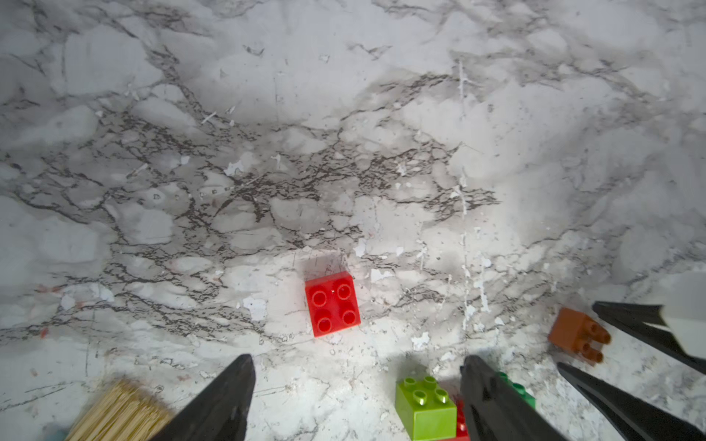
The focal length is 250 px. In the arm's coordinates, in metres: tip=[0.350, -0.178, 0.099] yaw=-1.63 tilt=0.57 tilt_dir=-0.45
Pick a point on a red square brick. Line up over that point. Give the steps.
Red square brick: pixel (331, 304)
Going straight down, the gripper lands at: (332, 314)
Gap right in the picture ≈ 0.000 m
Gap up in the picture ≈ 0.006 m
Picture right, in the arm's axes = (cos(yaw), sin(yaw)) = (cos(-1.63), sin(-1.63)) = (-0.059, -0.998)
Picture up, in the arm's axes = (-sin(yaw), cos(yaw)) = (0.998, -0.059)
Move = gap right × picture right + gap up × picture up = 0.000 × (-0.059, -0.998) + 0.006 × (0.998, -0.059) = (0.006, 0.000) m
New position = tip + move = (0.350, -0.178) + (0.006, 0.000) = (0.356, -0.178) m
Length of the move = √(0.006² + 0.000²) = 0.006 m
Lined up before moving (within 0.02 m)? 0.006 < 0.02, so yes
